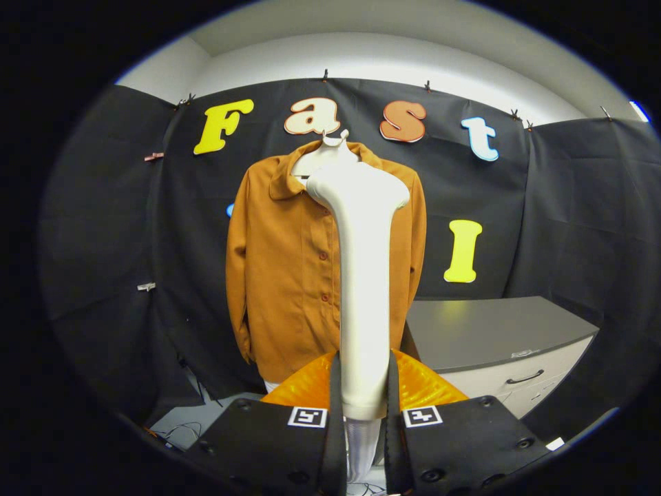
**the depth at point (255,199)? In cm, please.**
47.3 cm

**the depth at the garment steamer seen at (361,275)? In cm, please.**
12.3 cm

**the depth at the orange jacket seen at (285,269)? In cm, please.**
47.4 cm

**the depth at the grey-topped cabinet seen at (492,330)? In cm, please.**
36.8 cm

